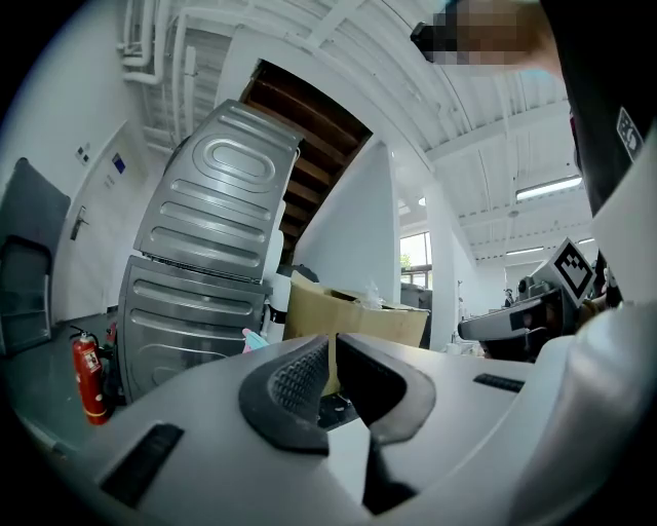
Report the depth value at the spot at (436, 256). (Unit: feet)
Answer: 4.9 feet.
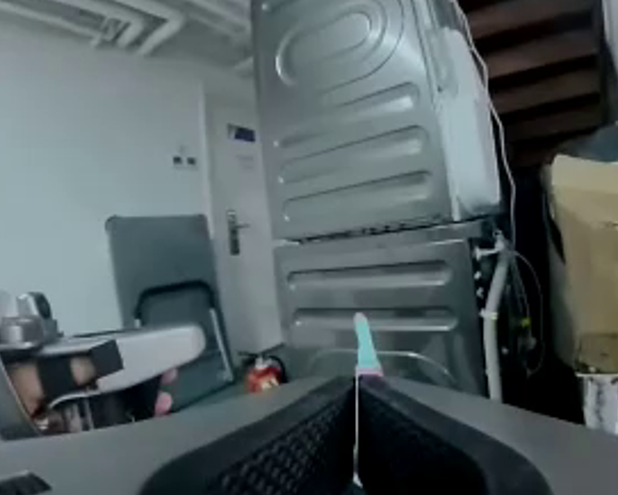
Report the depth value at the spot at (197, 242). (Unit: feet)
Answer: 7.2 feet.
